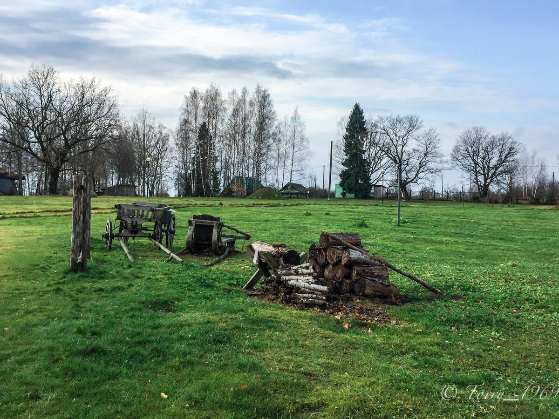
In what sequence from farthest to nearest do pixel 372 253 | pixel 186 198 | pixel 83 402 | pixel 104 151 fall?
pixel 104 151, pixel 186 198, pixel 372 253, pixel 83 402

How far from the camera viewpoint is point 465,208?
130 ft

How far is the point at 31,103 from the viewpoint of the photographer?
46469mm

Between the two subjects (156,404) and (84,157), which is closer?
(156,404)

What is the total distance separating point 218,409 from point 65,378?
6.59 ft

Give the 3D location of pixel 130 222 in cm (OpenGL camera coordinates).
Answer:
(-509, -45, -1355)

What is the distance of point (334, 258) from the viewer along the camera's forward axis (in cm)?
916

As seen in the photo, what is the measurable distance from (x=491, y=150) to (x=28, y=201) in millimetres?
69578

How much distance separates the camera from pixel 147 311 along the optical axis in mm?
7477

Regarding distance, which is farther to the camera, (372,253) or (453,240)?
(453,240)

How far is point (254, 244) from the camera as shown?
1115 centimetres

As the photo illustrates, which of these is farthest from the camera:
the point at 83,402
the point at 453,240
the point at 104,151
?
the point at 104,151

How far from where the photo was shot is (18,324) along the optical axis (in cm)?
632

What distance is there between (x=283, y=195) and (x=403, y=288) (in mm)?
53836

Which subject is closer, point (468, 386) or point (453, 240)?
point (468, 386)

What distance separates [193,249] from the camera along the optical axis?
1375 centimetres

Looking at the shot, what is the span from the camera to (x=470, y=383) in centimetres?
505

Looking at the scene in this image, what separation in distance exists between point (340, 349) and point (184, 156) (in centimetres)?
5265

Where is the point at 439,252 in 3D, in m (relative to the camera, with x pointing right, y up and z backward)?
(6.31, -1.68, -15.66)

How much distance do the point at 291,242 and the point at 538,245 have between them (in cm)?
1127

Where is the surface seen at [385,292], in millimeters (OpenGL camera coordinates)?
(2315, -1816, -8672)

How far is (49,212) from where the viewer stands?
1013 inches

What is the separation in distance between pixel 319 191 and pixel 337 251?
6233cm
